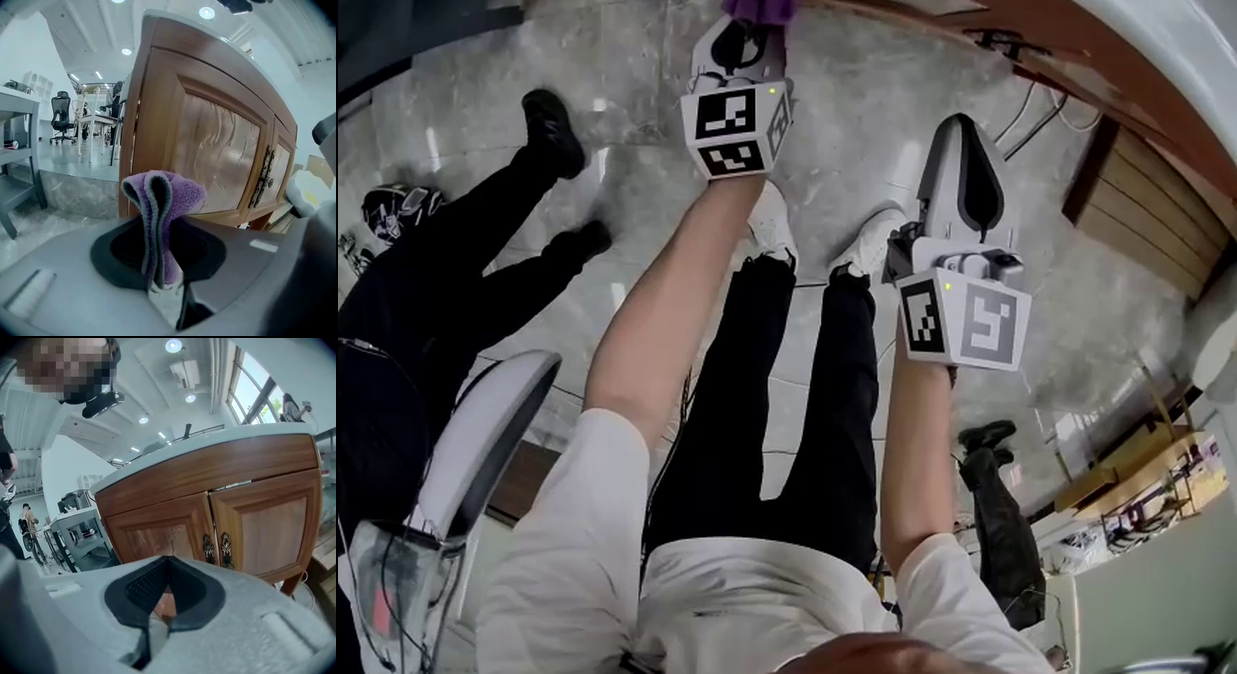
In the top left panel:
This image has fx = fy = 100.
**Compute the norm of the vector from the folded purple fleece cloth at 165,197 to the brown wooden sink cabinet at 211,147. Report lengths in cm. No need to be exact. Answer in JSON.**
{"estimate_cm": 10}

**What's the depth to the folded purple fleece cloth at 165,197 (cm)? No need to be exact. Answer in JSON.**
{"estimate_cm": 8}

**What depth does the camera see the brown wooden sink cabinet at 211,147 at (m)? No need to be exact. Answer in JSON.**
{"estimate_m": 0.14}

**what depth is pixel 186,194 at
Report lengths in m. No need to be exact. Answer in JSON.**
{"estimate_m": 0.09}

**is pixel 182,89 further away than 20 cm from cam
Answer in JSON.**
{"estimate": false}

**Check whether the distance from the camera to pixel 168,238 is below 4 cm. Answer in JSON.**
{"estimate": false}

